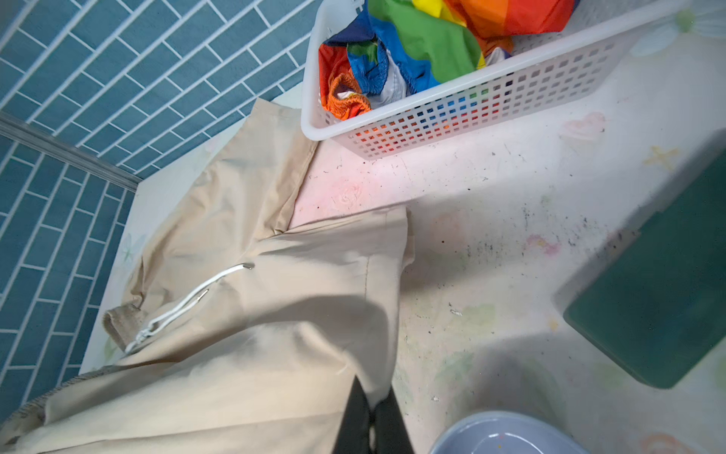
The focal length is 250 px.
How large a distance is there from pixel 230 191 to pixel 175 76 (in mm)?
286

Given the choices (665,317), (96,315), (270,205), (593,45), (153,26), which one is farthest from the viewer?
(96,315)

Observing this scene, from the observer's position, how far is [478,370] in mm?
238

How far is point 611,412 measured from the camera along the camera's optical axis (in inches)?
7.59

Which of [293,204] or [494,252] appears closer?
[494,252]

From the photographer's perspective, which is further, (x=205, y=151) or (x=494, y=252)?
(x=205, y=151)

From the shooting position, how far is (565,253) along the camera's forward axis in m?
0.24

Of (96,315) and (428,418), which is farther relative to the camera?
(96,315)

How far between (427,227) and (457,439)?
192 millimetres

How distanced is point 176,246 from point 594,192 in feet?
2.13

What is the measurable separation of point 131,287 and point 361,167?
1.690 ft

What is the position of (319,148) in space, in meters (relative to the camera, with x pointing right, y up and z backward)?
(-0.084, 0.140, -0.444)

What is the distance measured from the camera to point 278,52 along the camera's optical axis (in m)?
0.52

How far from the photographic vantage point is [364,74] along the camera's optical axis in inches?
14.82

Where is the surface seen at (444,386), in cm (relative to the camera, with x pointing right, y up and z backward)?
(7.3, -13.7, -24.5)

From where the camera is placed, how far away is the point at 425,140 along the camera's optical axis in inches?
13.07

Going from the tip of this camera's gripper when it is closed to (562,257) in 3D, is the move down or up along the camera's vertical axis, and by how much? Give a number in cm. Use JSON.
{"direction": "up", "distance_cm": 3.0}

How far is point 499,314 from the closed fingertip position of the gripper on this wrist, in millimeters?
200

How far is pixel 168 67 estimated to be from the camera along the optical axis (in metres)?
0.53

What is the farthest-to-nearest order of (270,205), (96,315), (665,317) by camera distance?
(96,315), (270,205), (665,317)

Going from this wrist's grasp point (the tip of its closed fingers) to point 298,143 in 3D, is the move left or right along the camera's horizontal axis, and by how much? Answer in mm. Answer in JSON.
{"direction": "left", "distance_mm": 118}

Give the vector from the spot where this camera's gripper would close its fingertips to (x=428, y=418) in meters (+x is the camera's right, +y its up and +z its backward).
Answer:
(0.058, -0.113, -0.148)

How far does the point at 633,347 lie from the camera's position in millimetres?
186

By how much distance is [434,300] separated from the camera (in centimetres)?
27.7

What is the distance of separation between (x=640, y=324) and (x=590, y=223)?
3.46 inches

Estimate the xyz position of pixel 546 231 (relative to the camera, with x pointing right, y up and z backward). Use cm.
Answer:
(17.6, 0.3, -25.2)

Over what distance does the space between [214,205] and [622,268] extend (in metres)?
0.58
